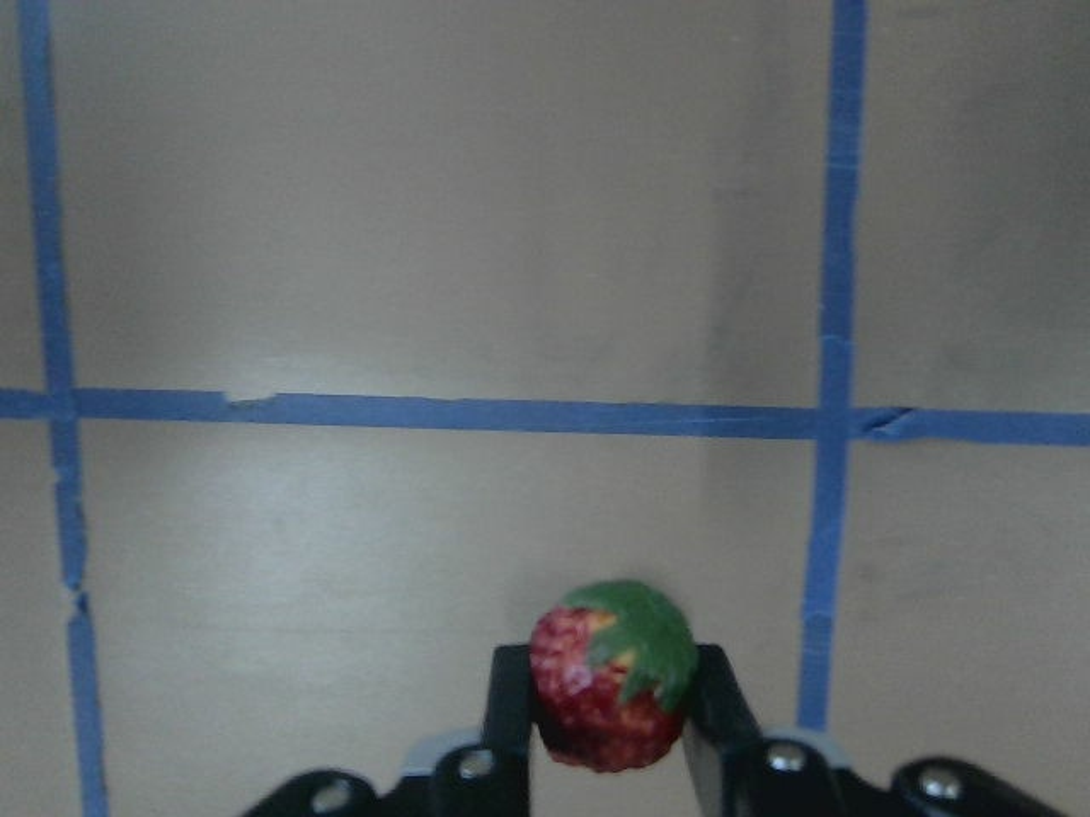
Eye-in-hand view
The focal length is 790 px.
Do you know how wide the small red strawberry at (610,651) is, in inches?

1.1 in

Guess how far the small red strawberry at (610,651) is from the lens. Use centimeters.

13.6 cm

